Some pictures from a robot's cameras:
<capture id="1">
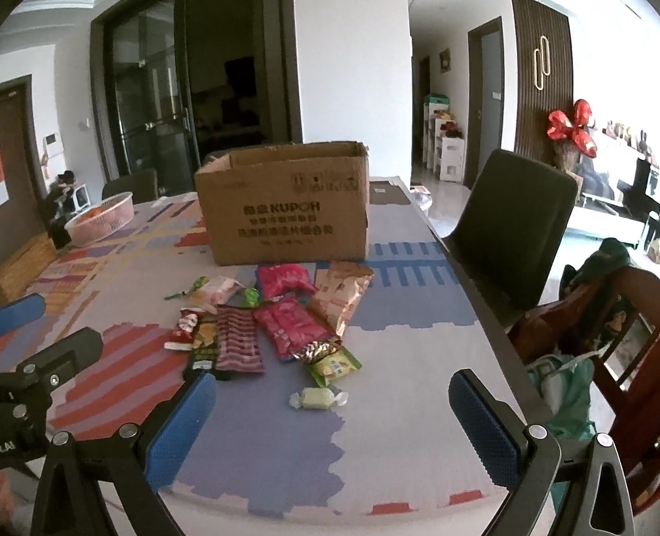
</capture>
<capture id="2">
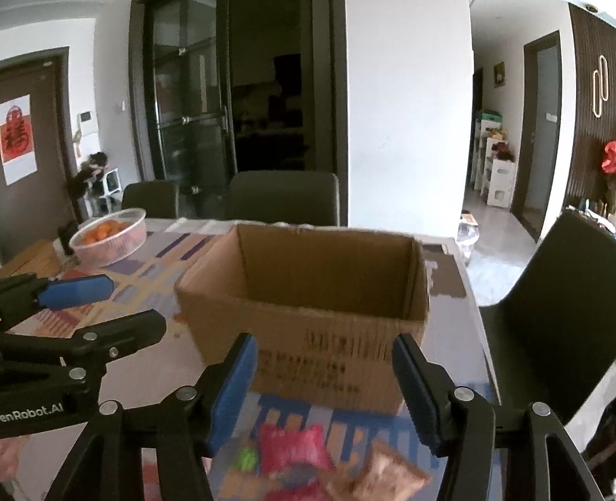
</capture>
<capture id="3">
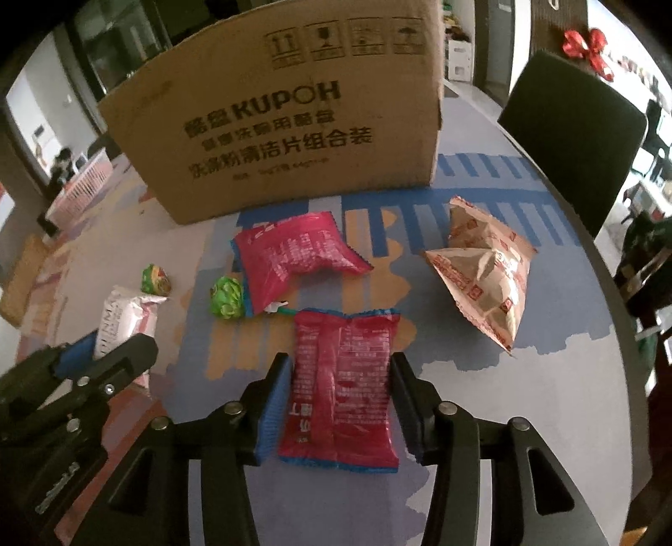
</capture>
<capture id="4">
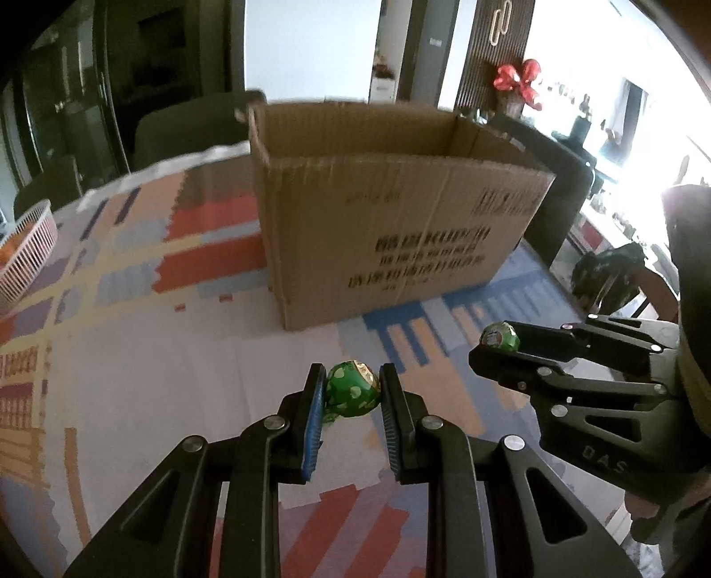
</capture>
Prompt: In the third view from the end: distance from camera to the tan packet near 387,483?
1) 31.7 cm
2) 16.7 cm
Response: 2

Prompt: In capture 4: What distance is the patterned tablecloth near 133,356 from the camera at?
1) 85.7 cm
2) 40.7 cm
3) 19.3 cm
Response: 3

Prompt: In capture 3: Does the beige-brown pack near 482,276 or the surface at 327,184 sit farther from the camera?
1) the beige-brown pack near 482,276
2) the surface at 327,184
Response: 2

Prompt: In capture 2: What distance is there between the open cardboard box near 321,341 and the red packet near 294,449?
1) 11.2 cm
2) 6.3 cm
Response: 1

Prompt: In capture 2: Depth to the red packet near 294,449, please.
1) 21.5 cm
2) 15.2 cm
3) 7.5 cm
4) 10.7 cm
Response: 1

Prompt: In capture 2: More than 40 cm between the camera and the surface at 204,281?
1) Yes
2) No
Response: 2

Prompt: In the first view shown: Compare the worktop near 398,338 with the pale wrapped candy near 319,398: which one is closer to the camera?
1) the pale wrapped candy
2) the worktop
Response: 1

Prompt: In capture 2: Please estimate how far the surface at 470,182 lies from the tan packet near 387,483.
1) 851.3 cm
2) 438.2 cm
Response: 2

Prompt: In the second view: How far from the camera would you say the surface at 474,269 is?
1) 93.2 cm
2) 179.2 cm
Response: 2

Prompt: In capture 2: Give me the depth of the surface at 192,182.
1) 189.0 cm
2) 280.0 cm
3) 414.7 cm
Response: 1

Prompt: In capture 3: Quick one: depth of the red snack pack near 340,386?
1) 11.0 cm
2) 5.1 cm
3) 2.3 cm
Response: 1

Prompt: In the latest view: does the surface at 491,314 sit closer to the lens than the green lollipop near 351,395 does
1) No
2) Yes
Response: 1

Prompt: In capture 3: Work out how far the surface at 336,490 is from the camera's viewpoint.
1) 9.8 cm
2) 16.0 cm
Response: 1

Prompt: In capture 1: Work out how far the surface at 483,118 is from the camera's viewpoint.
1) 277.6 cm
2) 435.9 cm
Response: 1

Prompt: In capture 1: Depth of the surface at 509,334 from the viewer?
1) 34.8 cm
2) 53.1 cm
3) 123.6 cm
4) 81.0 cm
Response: 1

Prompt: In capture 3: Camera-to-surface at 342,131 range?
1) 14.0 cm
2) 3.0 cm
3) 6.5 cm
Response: 1

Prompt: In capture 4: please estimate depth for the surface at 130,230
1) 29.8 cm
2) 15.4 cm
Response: 1

